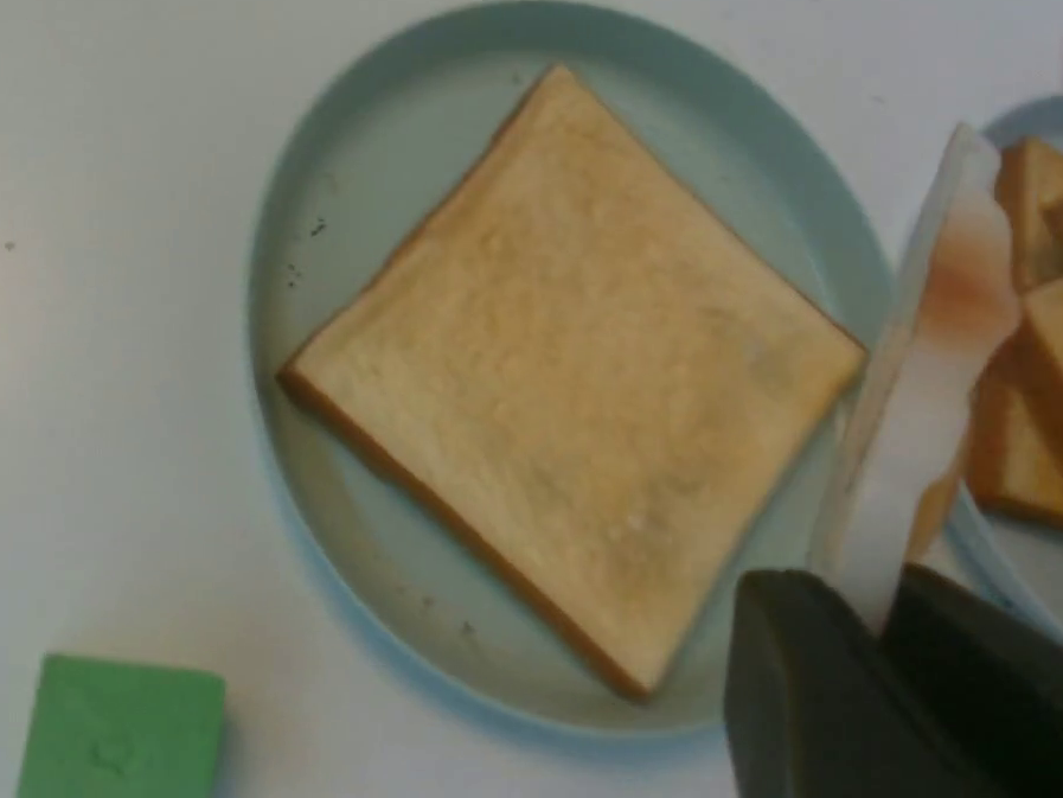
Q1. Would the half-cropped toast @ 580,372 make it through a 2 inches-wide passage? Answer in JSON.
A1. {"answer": false}

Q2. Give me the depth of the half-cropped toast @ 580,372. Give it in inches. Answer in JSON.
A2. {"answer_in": 10.4}

